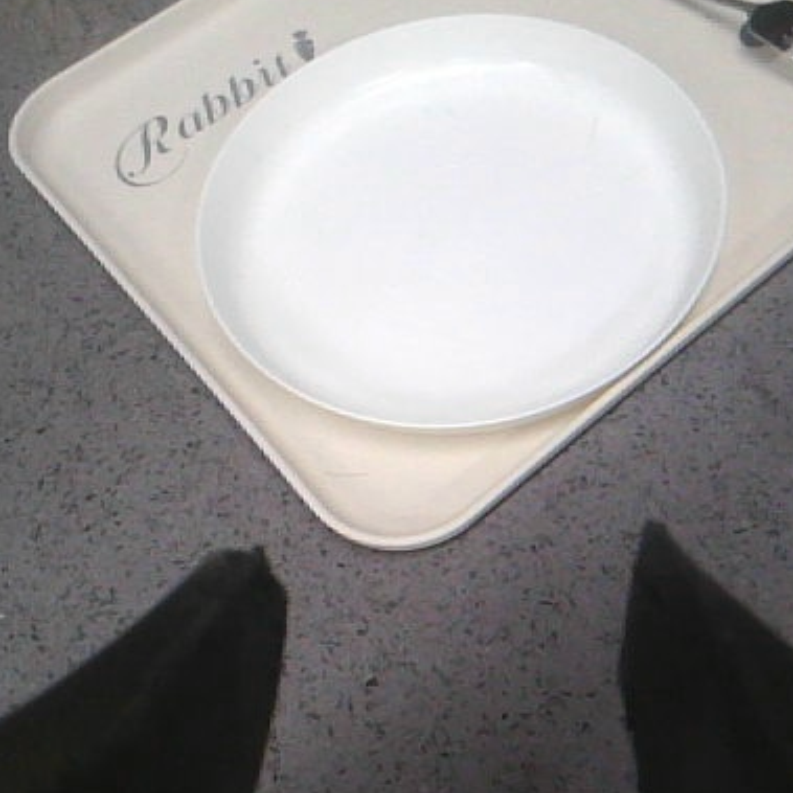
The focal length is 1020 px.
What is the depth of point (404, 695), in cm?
29.1
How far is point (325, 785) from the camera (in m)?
0.281
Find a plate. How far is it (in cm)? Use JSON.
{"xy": [463, 220], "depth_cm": 37.2}
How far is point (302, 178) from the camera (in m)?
0.392
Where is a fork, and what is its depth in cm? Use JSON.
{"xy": [783, 26], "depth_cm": 39.8}
